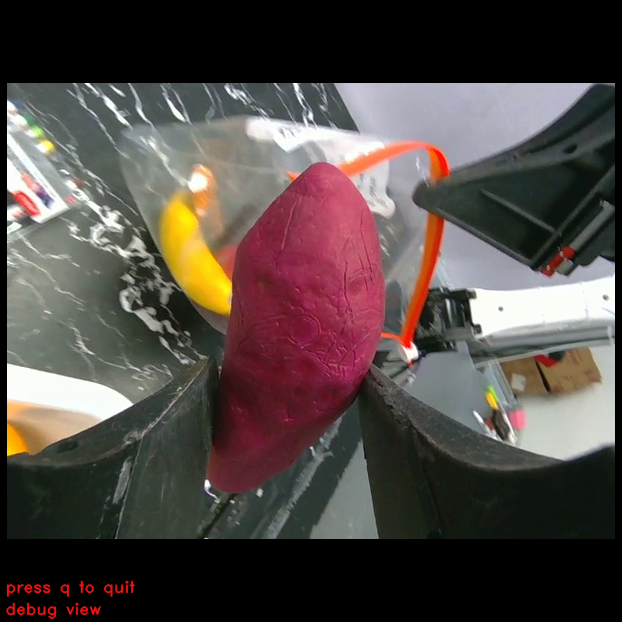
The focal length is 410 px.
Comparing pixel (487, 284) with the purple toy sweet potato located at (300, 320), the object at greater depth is pixel (487, 284).
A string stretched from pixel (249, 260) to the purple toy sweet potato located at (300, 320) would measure 0.022m.
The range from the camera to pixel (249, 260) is 0.116m.
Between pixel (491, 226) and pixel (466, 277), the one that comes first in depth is pixel (491, 226).
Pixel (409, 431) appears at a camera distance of 0.083m.
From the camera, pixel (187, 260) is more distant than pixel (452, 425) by 0.238m.
